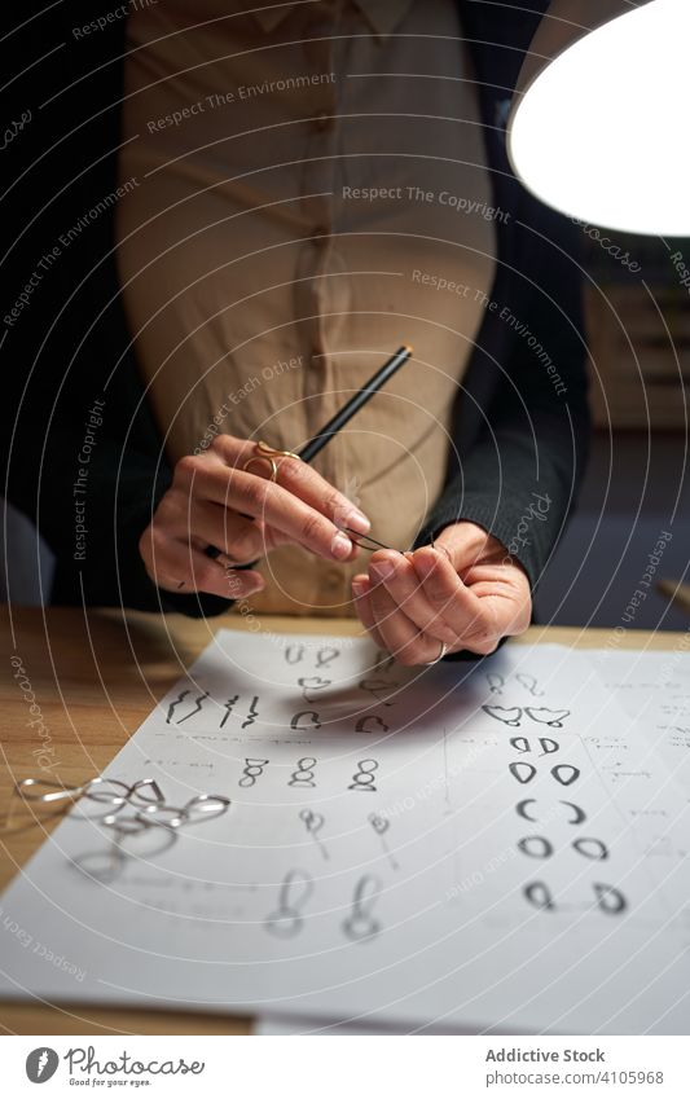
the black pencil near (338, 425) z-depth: 0.573 m.
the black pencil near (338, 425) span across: 0.006 m.
